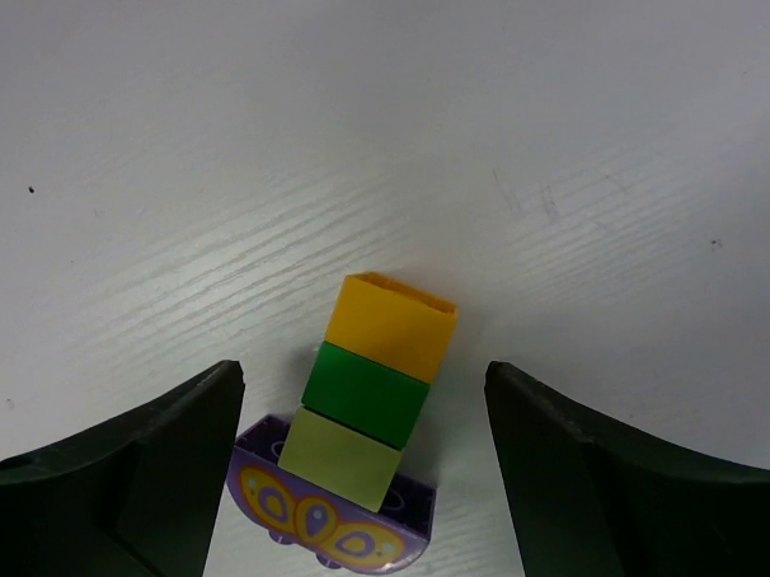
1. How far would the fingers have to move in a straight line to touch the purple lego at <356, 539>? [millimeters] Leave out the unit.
46
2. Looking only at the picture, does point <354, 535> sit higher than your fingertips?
no
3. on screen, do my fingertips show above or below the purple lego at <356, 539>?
above
